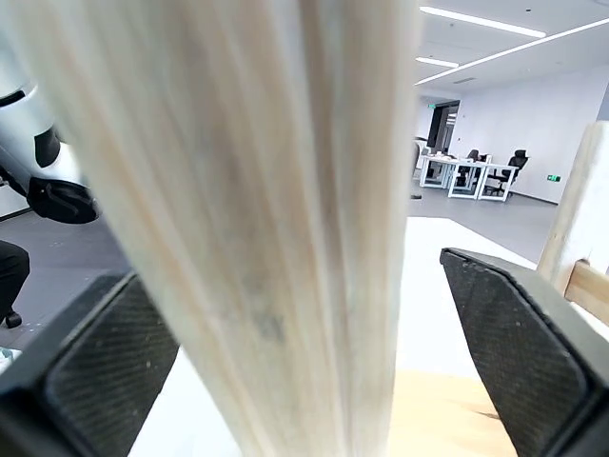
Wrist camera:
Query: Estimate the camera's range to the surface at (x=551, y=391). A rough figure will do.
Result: Depth: 63 mm.
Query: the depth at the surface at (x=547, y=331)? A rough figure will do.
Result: Close to 60 mm.
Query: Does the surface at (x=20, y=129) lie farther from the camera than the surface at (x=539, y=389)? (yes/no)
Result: yes
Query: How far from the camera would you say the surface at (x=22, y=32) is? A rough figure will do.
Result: Approximately 71 mm.
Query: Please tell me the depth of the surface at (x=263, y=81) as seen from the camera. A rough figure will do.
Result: About 70 mm.
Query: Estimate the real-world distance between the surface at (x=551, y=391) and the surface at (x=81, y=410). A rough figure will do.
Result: Approximately 102 mm.
